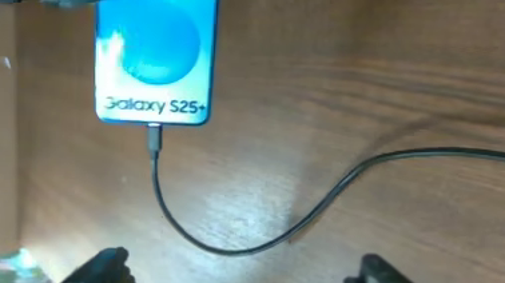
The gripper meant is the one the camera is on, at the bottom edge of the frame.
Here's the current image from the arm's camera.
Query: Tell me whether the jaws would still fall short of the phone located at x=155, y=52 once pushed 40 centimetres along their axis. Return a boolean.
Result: False
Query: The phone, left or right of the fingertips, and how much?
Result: Left 5.2 centimetres
